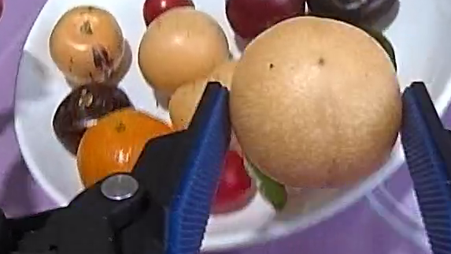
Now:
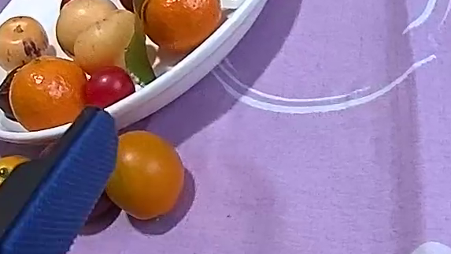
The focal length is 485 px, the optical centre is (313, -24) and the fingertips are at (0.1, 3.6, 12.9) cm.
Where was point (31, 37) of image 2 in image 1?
[103, 42]
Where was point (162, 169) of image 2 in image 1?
out of view
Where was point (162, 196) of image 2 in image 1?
out of view
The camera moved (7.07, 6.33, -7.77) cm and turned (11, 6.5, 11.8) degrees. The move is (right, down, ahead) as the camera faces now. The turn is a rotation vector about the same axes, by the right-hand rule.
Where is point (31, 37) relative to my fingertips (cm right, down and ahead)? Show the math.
Match in image 1: (103, 42)
Lens distortion: large, but it has little effect on this depth
Without the rotation = (103, 42) rotated by (-11, -6.5, -11.8) degrees = (50, 201)
Parallax in y = 201 - 37 = 164 px
Pixels from centre = 201 - (-24) = 225 px
Depth = (focal length × move down - pixels from centre × move ahead) / parallax = (485 × 6.33 - 225 × (-7.77)) / 164 = (3070.05 - (-1748.25)) / 164 = 4818.3 / 164 = 29.4 cm
Right of the camera ≈ -19.6 cm
Down from the camera ≈ 4.2 cm
Offset = (right, down, depth) - fingertips = (-19.6, 4.2, 29.4) - (0.1, 3.6, 12.9) = (-19.7, 0.6, 16.5) cm
Between the fingers? no
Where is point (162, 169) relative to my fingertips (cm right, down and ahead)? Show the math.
Match in image 1: out of view, so can't triangulate
Estimated depth ≈ 18.5 cm
Right of the camera ≈ -6.3 cm
Down from the camera ≈ 8.1 cm
Offset = (right, down, depth) - fingertips = (-6.3, 8.1, 18.5) - (0.1, 3.6, 12.9) = (-6.4, 4.5, 5.6) cm
Between the fingers? no
